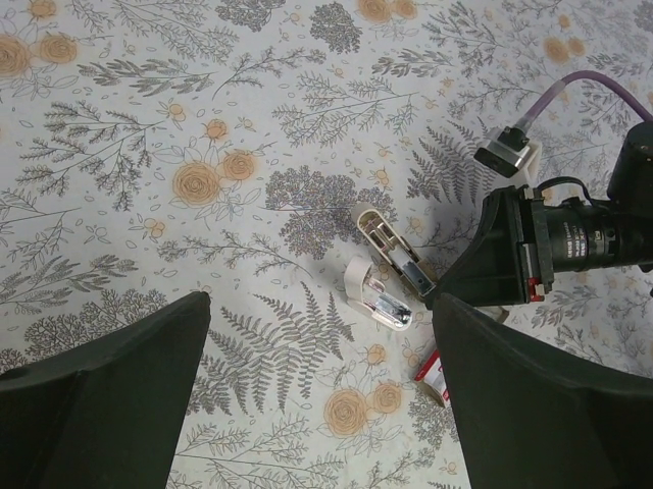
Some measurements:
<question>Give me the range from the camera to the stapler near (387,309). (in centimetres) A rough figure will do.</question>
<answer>36cm</answer>
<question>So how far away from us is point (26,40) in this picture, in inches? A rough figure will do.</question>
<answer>13in</answer>
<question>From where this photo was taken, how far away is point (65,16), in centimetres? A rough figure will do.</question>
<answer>34cm</answer>
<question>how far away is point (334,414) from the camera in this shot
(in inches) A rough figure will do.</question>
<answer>13in</answer>
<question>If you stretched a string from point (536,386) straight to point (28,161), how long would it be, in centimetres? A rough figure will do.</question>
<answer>37cm</answer>
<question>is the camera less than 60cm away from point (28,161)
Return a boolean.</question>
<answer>True</answer>
